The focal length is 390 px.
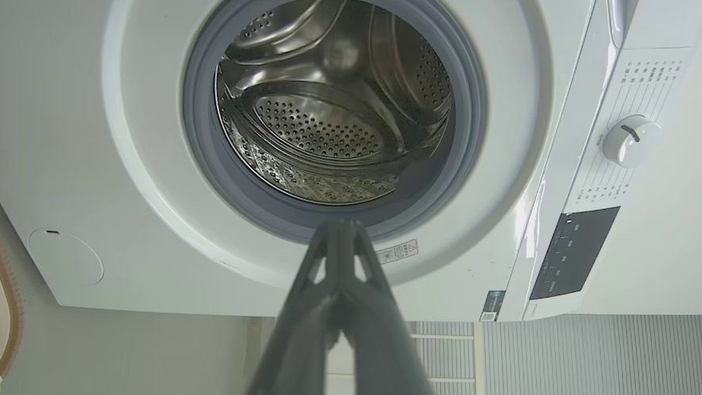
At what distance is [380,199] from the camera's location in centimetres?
55.0

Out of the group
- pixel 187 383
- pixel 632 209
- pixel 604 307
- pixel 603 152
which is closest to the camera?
pixel 603 152

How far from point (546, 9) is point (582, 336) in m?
1.905

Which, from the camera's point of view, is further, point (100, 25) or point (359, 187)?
point (359, 187)

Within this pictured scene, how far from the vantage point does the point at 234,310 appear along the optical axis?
1.959 feet

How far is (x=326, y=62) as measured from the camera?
31.13 inches

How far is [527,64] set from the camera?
1.337 feet

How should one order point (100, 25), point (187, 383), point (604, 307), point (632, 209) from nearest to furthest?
point (100, 25), point (632, 209), point (604, 307), point (187, 383)

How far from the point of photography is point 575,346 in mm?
1843

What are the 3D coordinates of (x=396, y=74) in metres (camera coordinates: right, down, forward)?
(0.088, -0.243, 0.790)

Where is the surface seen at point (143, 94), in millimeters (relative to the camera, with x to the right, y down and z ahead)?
(-234, -116, 440)

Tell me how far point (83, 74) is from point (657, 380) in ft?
7.510

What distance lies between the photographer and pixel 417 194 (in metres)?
0.511

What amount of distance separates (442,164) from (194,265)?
36.8 cm

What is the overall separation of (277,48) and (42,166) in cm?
45.8

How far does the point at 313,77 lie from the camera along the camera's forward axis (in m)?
0.810

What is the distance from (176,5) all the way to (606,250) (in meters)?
0.645

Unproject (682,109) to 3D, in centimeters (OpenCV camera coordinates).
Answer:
(38.8, -10.3, 45.6)

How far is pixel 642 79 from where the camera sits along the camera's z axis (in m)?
0.409

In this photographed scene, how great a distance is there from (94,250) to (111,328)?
35.3 cm

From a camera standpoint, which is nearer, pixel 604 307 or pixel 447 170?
pixel 447 170

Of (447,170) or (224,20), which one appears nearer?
(224,20)

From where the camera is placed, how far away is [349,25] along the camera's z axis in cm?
75.0
